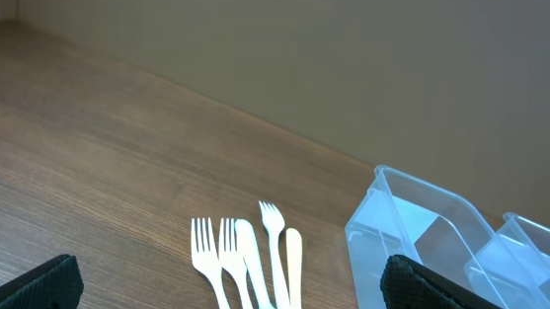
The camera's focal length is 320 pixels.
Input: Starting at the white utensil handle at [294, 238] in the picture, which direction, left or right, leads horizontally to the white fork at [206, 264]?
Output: Left
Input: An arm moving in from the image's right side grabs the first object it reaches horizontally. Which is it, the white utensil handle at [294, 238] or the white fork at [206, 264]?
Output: The white utensil handle
